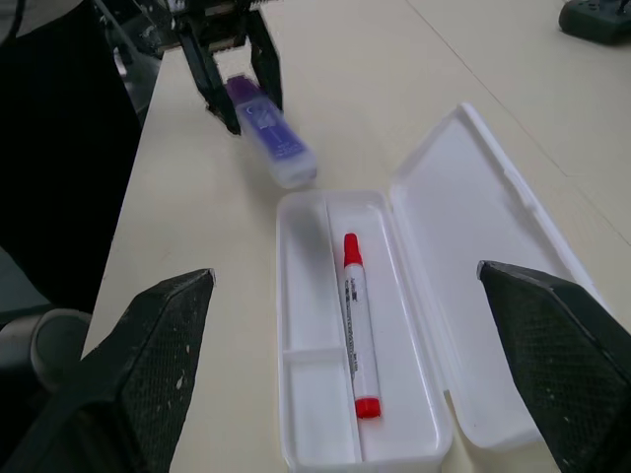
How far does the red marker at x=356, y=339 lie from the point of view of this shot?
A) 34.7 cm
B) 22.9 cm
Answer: B)
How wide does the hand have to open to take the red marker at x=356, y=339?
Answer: 1.5 cm
